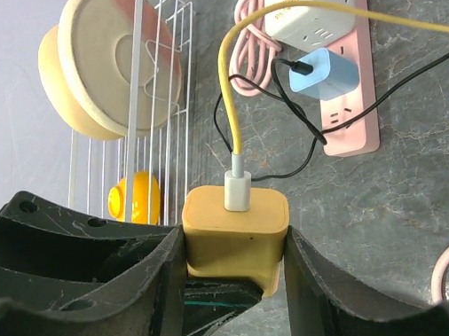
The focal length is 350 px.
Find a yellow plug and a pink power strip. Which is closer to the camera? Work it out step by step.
Yellow plug: at (231, 244), depth ≈ 13.5 cm
Pink power strip: at (357, 139), depth ≈ 29.6 cm
Compare the depths: 13.5 < 29.6
Closer: yellow plug
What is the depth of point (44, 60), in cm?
49.5
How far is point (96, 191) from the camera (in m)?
0.82
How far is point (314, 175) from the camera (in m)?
0.36
